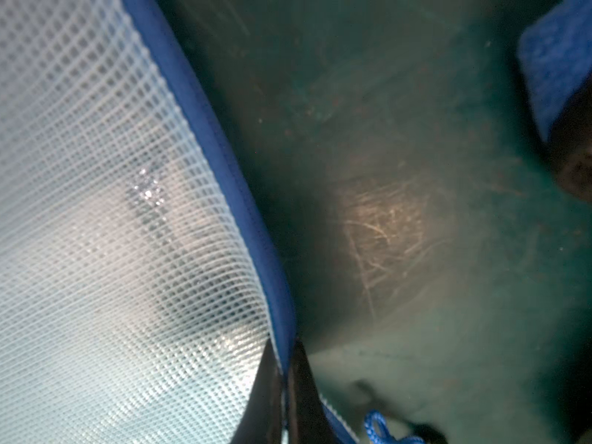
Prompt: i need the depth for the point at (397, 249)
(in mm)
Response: Maybe 80 mm.

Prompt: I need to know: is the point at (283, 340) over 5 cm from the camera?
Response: Yes.

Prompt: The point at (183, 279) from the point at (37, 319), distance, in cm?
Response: 5.4 cm

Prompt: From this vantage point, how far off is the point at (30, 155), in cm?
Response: I'd say 6.4 cm.

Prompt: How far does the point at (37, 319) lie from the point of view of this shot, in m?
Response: Maybe 0.084 m.

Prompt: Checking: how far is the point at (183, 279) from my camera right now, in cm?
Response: Roughly 8.3 cm.

